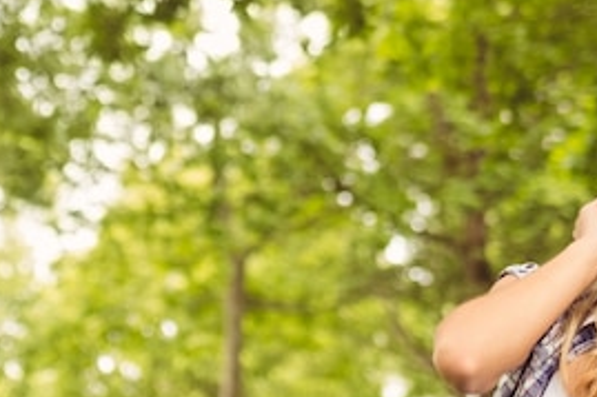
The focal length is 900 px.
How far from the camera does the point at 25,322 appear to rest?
35.7m

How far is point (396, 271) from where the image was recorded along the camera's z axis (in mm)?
22006

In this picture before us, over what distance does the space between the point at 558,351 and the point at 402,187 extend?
630 inches

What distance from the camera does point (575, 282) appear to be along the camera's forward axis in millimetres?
2708

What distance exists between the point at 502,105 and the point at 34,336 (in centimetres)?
2812

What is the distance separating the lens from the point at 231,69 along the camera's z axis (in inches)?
736

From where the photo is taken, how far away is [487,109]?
15909mm

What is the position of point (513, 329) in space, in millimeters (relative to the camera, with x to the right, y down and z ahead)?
(578, 349, 2580)

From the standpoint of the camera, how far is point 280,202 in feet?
64.4

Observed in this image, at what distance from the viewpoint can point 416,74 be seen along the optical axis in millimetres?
10076

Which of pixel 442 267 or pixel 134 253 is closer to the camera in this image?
pixel 442 267

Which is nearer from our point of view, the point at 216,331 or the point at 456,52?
the point at 456,52

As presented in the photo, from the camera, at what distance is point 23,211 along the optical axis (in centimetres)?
1914

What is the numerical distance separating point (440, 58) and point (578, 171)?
1837 millimetres

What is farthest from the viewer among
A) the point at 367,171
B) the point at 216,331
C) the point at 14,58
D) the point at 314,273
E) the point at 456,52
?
the point at 216,331

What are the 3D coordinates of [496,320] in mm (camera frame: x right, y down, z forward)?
(533, 327, 2588)

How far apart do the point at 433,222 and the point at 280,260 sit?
6028 millimetres

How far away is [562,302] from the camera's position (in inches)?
105

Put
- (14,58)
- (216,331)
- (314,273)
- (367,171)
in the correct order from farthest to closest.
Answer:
(216,331) → (314,273) → (367,171) → (14,58)

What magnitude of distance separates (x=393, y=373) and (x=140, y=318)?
346 inches

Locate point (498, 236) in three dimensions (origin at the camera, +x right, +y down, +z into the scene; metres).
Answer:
(4.06, 0.73, 19.27)

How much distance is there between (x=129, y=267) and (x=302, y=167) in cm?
1197
